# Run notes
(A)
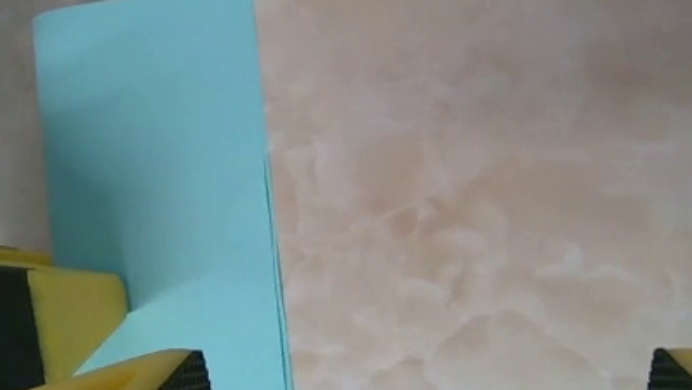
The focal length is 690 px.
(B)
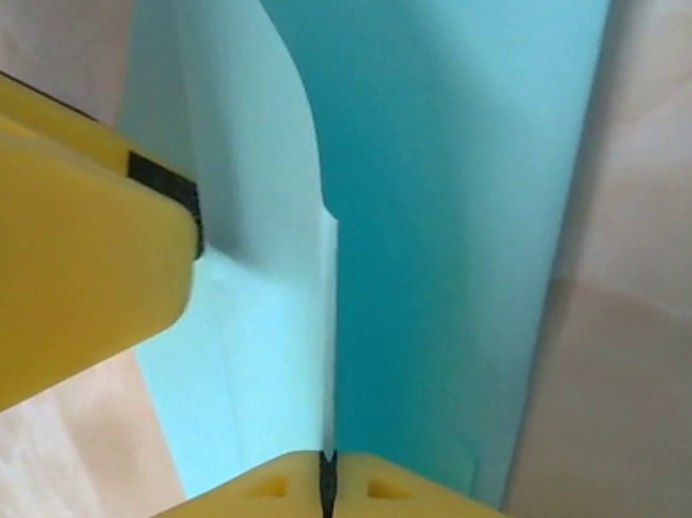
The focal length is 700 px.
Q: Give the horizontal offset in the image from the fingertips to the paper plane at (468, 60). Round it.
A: right 2 cm
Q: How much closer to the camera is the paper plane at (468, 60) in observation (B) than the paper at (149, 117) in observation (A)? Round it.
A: 15 cm
